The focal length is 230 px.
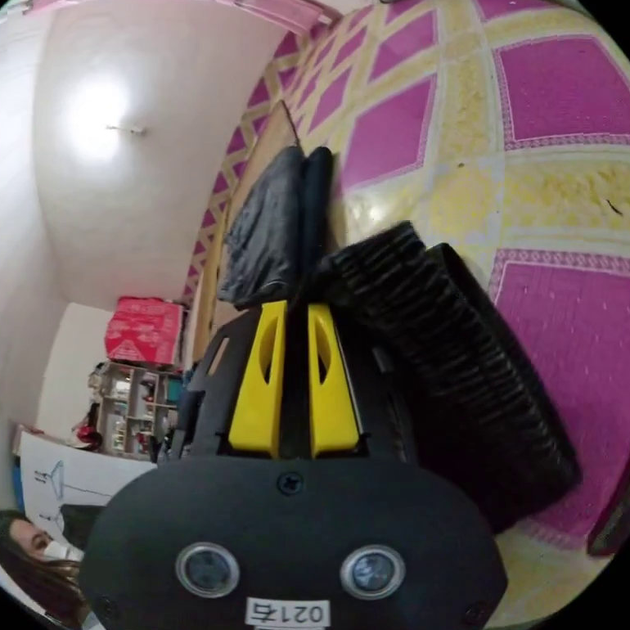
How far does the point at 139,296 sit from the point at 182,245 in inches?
51.77

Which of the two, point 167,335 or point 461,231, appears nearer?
point 461,231

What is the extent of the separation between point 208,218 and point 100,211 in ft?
3.92

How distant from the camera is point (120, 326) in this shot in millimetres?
2507

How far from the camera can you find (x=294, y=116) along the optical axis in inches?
30.10

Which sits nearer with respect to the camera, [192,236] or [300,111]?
[300,111]

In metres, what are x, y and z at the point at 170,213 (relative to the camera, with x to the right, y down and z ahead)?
(-1.414, -0.989, 1.866)

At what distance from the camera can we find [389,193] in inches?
10.81

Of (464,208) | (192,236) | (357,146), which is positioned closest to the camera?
(464,208)

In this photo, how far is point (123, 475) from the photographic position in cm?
165.4

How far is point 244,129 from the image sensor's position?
1369mm

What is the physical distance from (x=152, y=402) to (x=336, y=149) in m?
3.48

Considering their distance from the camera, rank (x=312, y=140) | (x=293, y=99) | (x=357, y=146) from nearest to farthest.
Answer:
(x=357, y=146) < (x=312, y=140) < (x=293, y=99)

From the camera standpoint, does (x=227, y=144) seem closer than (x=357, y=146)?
No

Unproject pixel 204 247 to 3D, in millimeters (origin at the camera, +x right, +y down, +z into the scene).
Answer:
(-1227, -750, 2334)

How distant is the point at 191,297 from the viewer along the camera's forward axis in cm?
297.8

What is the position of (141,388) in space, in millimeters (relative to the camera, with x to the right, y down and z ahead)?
(-2438, 1073, 2620)

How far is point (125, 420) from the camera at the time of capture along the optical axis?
2.23 m

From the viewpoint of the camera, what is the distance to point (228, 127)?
1326 mm

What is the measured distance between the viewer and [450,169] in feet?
0.64

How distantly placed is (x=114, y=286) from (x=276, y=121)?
3.09 m

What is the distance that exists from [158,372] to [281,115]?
332.6 cm

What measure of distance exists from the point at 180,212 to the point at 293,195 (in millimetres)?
2126
